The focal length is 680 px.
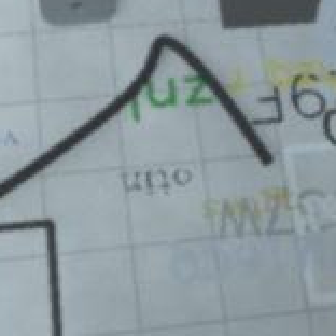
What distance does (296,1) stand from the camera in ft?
0.789

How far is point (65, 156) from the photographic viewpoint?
0.714ft

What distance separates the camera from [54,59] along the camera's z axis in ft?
0.750

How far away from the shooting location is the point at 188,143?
22.1 centimetres
